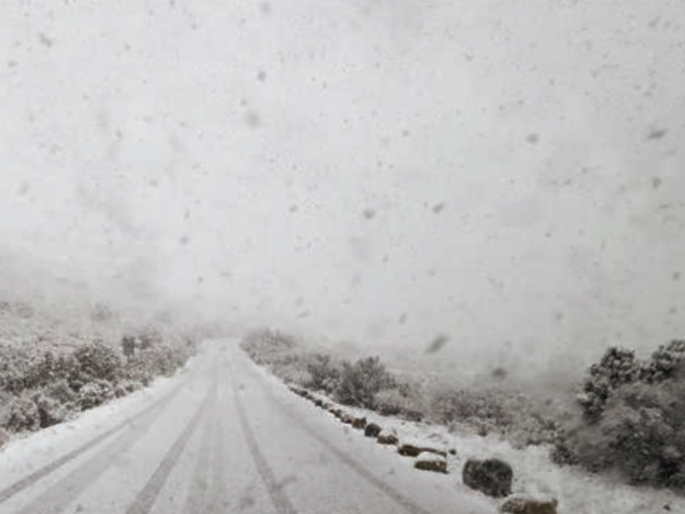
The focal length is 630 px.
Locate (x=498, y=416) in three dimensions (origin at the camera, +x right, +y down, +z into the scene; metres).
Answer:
(4.47, 4.68, 19.04)

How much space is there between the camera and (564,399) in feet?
76.6

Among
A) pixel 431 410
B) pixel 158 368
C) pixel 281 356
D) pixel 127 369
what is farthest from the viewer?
pixel 281 356

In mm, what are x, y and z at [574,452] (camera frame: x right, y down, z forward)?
(3810, 3276, 11038)

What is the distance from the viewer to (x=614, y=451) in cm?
1024

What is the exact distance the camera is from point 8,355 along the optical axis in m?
24.9

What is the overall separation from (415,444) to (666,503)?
174 inches

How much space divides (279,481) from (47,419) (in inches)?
384

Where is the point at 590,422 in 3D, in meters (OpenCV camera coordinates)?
(4.45, 3.03, 12.08)

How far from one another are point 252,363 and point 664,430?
43.2 meters

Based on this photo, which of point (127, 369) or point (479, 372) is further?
point (479, 372)

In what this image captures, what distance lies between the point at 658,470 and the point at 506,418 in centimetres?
905

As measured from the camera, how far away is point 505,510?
804 centimetres

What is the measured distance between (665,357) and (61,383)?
17528 mm

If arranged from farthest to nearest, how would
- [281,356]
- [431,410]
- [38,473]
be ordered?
[281,356] > [431,410] > [38,473]

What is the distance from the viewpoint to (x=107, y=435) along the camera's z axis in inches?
569

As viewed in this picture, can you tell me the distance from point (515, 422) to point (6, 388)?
51.5 ft

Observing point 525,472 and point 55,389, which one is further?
point 55,389

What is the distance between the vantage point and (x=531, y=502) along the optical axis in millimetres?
7953

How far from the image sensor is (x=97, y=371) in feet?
83.8

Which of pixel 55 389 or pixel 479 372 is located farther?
pixel 479 372

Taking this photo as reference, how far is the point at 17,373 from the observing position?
20552 millimetres

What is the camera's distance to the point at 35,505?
7.72 metres
